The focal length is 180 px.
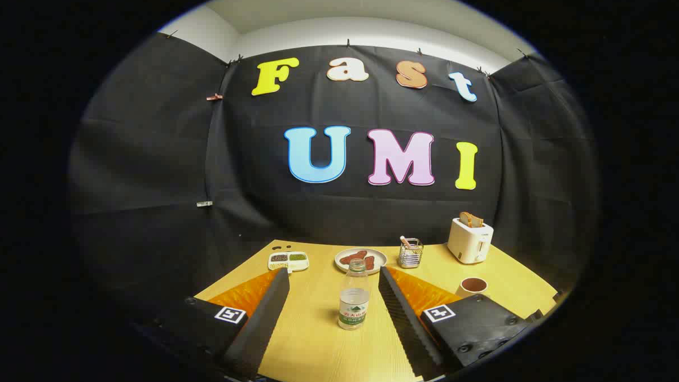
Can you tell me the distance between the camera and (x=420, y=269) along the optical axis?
572mm

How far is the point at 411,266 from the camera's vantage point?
588 mm

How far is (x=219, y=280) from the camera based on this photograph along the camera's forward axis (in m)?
0.430

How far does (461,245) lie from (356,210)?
51.0 cm

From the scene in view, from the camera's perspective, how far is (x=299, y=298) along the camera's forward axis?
0.429 m

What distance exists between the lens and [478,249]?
20.38 inches

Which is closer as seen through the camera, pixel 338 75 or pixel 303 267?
pixel 303 267

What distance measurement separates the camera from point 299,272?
58.5 centimetres

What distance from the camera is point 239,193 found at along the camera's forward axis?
877mm

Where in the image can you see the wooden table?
[316, 351]

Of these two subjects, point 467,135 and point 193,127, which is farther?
point 467,135

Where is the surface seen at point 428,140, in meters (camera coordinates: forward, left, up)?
(0.844, -0.459, 0.302)

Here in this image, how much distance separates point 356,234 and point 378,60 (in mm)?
1148

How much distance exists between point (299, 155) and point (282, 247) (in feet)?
1.653

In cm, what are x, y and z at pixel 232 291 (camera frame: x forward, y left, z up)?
(9.1, 7.2, -7.8)

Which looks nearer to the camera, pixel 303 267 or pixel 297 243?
pixel 303 267

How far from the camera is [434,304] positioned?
0.249 ft

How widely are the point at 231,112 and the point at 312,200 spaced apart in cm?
75.2
